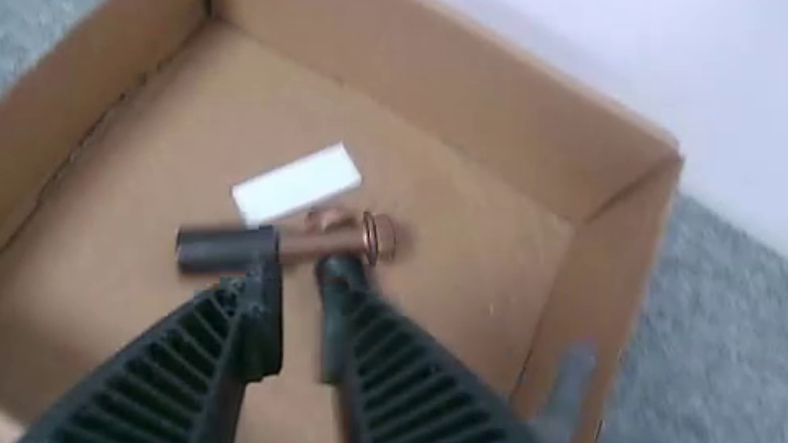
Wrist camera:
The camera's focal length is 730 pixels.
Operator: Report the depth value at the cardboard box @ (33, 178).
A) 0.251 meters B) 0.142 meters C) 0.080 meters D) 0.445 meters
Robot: A)
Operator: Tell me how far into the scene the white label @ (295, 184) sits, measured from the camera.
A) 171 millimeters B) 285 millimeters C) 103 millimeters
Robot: B)
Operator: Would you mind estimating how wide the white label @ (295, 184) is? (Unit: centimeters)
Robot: 2.0 centimeters
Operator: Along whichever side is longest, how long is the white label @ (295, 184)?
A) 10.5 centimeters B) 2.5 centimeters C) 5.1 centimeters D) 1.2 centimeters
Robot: C)
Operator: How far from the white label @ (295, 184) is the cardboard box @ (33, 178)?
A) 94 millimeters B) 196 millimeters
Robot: A)
